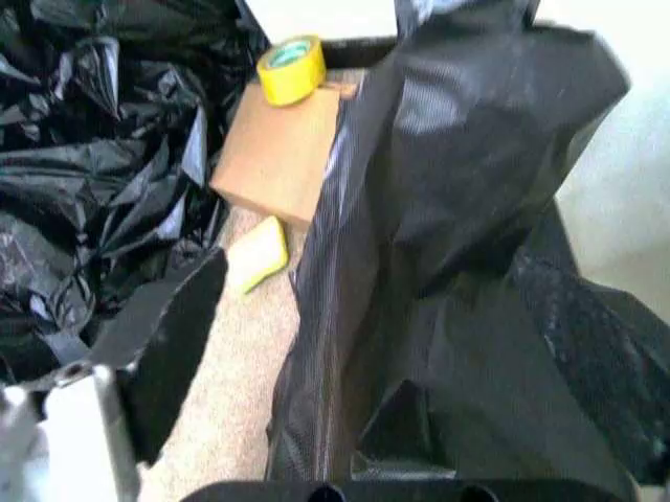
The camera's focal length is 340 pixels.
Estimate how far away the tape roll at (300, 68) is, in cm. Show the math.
Actual span ≈ 11.6 cm
Opposite edges: (261, 80), (324, 61)
Apparent span = sqrt((324 - 261)^2 + (80 - 61)^2) = 66 px
Depth = focal length * actual span / apparent span = 340 * 11.6 / 66 = 59.8 cm
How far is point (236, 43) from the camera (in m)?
0.70
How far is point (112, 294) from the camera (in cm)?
71.5
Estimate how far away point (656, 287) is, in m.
0.28
